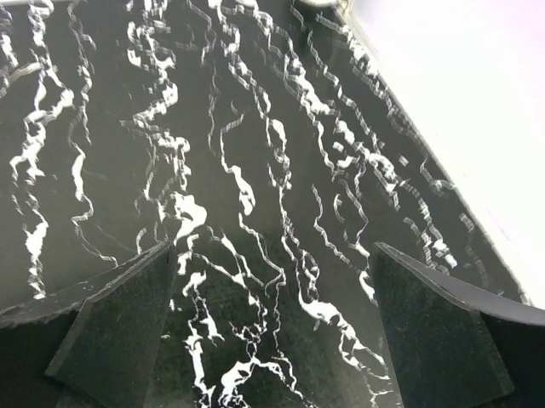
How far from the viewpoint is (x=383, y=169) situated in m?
0.339

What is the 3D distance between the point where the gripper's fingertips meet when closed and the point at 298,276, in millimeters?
135

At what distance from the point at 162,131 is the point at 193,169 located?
59 millimetres

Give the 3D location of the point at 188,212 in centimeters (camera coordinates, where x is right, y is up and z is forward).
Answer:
(-7.7, -0.5, 29.6)

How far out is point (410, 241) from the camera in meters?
0.302

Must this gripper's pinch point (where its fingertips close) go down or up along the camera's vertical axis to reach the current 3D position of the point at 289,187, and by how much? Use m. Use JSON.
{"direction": "up", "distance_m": 0.039}

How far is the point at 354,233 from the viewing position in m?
0.301

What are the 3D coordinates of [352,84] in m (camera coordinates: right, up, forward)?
(0.091, 0.147, 0.397)

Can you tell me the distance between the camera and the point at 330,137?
1.159 ft

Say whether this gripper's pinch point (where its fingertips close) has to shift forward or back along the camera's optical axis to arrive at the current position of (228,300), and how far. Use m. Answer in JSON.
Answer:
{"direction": "forward", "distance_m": 0.113}

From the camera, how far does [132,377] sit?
4.09 inches

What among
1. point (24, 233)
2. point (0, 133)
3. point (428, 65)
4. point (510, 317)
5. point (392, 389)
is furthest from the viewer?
point (428, 65)

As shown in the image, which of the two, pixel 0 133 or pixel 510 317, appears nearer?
pixel 510 317

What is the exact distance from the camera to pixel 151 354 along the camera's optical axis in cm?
12.0

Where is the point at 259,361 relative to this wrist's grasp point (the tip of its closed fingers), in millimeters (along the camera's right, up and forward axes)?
(-10, -94, 94)

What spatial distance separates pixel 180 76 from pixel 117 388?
0.353m

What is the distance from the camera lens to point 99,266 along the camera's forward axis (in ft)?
0.873

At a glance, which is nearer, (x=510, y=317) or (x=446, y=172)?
(x=510, y=317)

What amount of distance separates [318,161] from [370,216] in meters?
0.075

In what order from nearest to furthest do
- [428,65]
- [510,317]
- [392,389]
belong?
[510,317] < [392,389] < [428,65]

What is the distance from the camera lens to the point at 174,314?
25.4 centimetres

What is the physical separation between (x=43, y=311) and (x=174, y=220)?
0.219 m

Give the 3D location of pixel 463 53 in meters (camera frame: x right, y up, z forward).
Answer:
(0.195, 0.160, 0.343)

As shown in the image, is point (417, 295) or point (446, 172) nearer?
point (417, 295)

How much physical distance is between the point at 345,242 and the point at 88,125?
0.278 metres

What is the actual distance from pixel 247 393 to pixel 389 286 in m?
0.162

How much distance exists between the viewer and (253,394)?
233mm
